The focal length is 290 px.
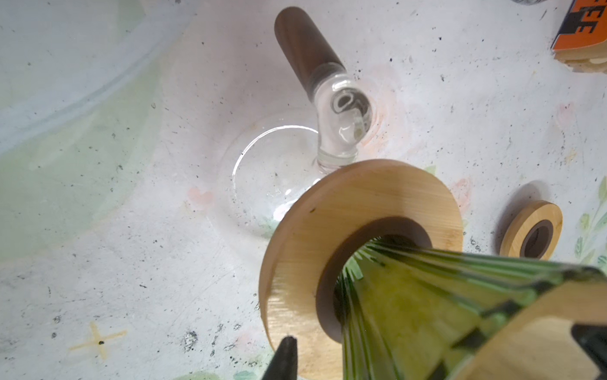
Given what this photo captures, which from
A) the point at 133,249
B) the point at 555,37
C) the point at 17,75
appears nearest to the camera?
the point at 17,75

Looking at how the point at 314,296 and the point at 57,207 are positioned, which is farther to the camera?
the point at 57,207

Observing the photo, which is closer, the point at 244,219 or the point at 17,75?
the point at 17,75

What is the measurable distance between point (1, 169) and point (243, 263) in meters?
0.15

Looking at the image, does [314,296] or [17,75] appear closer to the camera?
[314,296]

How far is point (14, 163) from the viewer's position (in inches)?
6.93

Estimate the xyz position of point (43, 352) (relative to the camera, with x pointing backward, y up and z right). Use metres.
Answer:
(-0.213, -0.101, -0.171)

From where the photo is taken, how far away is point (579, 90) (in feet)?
1.05

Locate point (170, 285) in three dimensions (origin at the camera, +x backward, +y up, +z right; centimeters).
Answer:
(-22.7, -6.6, -9.6)

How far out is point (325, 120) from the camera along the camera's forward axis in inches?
4.46

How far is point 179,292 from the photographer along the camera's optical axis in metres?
0.23

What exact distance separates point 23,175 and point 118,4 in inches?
4.05

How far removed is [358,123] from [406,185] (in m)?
0.03

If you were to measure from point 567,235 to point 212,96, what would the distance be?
0.53m

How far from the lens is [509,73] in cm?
27.4

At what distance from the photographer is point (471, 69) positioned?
0.845 feet

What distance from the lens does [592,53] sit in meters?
0.26

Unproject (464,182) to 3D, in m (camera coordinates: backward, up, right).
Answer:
(-0.300, 0.007, 0.176)

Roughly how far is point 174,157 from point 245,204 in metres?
0.06

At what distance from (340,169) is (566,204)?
459 mm

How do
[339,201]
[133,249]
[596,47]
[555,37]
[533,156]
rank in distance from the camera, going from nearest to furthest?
[339,201] < [133,249] < [596,47] < [555,37] < [533,156]

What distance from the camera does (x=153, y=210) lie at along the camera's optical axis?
207mm

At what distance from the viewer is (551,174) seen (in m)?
0.35
